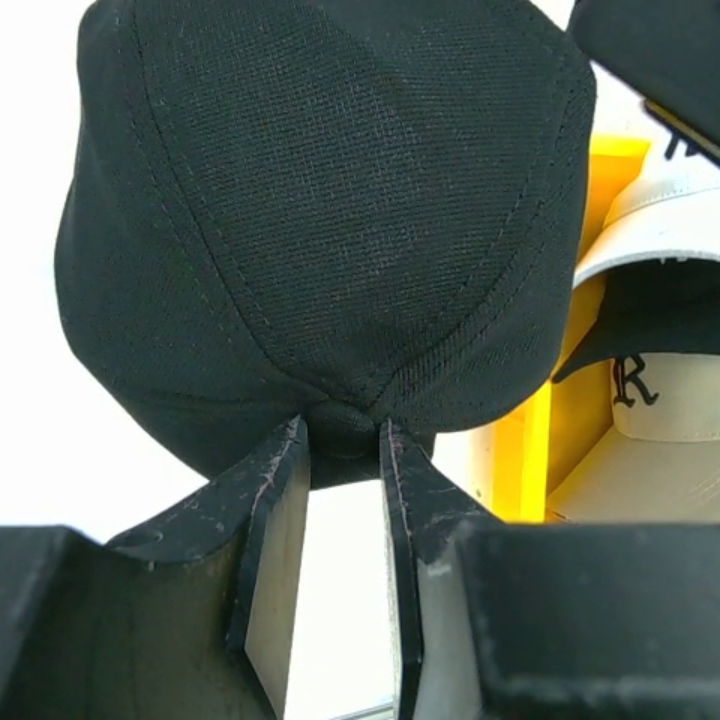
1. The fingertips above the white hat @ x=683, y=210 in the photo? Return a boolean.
false
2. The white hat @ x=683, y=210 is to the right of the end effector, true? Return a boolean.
true
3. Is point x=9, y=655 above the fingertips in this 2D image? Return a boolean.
false
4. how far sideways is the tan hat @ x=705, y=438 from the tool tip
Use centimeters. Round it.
21 cm to the right
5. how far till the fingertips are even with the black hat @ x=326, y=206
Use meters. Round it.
around 0.02 m
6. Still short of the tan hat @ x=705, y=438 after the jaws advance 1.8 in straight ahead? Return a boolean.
true
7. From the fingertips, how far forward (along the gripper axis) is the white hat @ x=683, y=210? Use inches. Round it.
around 7 in
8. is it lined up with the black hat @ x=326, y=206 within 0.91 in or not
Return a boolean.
false
